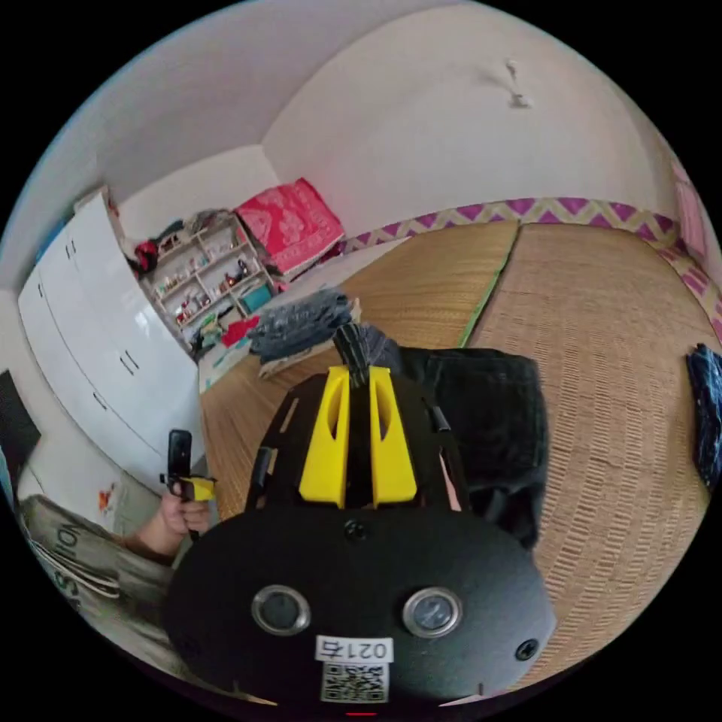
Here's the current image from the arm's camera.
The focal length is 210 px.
Prompt: Pixel 250,294 and pixel 177,399: which of them is farther from the lens?
Response: Pixel 250,294, it's more distant.

Prompt: Pixel 393,271 and pixel 313,279: which of them is farther from the lens?
Response: Pixel 313,279, it's more distant.

Prompt: Pixel 438,202 and pixel 247,408: which of them is farther from the lens?
Response: Pixel 438,202, it's more distant.

Prompt: Depth estimate for pixel 404,288, please.
Response: Estimated at 0.81 meters.

